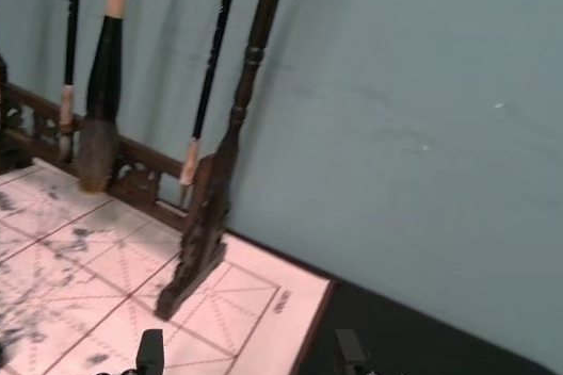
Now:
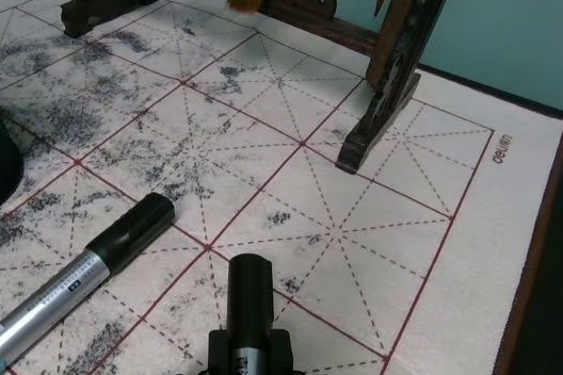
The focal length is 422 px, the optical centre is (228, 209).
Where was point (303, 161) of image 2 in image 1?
[127, 310]
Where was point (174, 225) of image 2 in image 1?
[4, 366]
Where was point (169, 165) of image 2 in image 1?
[10, 313]
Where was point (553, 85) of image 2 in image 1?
[322, 255]
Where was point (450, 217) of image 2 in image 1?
[234, 356]
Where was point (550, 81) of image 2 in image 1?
[319, 252]
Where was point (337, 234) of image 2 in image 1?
hidden
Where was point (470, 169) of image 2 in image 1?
[256, 318]
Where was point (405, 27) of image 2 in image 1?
[195, 220]
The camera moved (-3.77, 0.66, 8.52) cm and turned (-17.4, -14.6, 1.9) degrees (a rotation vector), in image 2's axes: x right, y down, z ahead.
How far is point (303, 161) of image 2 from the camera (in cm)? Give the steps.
In image 1: (127, 310)
Lens distortion: small
With the camera's turn undone = (127, 310) rotated by (17.4, 14.6, -1.9) degrees = (239, 180)
Disparity in x = 239 − 303 = -64 px
Pixels from centre = 239 − 228 = 11 px
Depth = (focal length × move right − pixels from centre × move ahead) ÷ disparity = (422 × (-3.77) − 11 × 8.52) ÷ (-64) = (-1590.94 − 93.72) ÷ (-64) = -1684.66 ÷ (-64) = 26.3 cm
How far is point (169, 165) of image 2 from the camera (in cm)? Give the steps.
In image 1: (10, 313)
Lens distortion: small
With the camera's turn undone = (10, 313) rotated by (17.4, 14.6, -1.9) degrees = (138, 184)
Disparity in x = 138 − 169 = -31 px
Pixels from centre = 138 − 228 = -90 px
Depth = (focal length × move right − pixels from centre × move ahead) ÷ disparity = (422 × (-3.77) − (-90) × 8.52) ÷ (-31) = (-1590.94 − (-766.8)) ÷ (-31) = -824.14 ÷ (-31) = 26.6 cm
